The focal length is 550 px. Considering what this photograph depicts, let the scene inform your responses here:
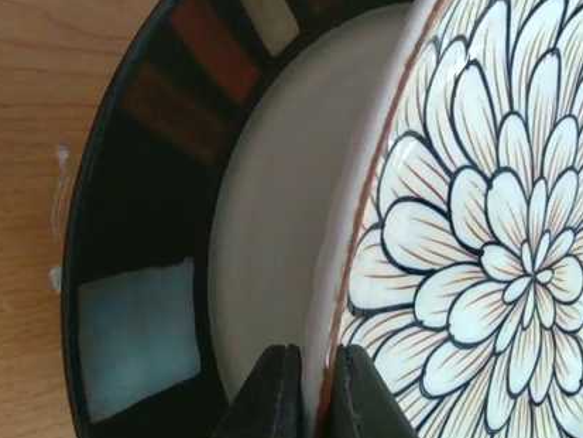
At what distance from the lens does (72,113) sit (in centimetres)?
15.6

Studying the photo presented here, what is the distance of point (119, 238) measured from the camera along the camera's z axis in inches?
4.46

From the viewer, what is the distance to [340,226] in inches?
3.20

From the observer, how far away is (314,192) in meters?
0.148

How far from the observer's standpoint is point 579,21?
5.73 inches

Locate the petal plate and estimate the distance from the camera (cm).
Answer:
(534, 247), 15.9 cm

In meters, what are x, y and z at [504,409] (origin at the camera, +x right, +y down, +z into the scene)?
(0.063, 0.056, 0.166)

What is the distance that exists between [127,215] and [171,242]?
0.51 inches

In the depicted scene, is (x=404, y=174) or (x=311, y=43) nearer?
(x=404, y=174)

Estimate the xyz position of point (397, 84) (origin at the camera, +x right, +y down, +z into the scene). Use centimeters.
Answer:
(1.6, -2.0, 8.2)

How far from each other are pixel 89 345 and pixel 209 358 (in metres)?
0.030

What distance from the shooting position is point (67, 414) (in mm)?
156

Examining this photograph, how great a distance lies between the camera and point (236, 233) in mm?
137

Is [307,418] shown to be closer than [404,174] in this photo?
Yes

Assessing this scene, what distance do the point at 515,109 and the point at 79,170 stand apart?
0.353 ft

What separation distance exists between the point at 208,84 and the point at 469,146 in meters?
0.064

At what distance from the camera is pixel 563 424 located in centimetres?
18.2

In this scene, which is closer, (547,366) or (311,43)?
(311,43)
